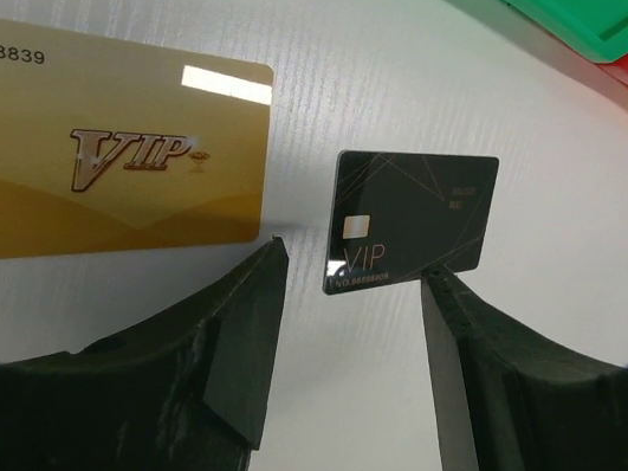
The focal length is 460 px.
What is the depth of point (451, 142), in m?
0.187
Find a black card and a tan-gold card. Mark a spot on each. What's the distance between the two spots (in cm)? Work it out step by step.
Black card: at (410, 211), depth ≈ 18.4 cm
Tan-gold card: at (131, 144), depth ≈ 11.8 cm
Difference in the image plane ≈ 7.8 cm
Depth difference = 18.4 - 11.8 = 6.6 cm
Total distance = sqrt(difference in the image plane^2 + depth difference^2) = sqrt(7.8^2 + 6.6^2) = 10.2 cm
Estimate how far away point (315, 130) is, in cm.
14.9
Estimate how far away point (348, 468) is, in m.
0.206
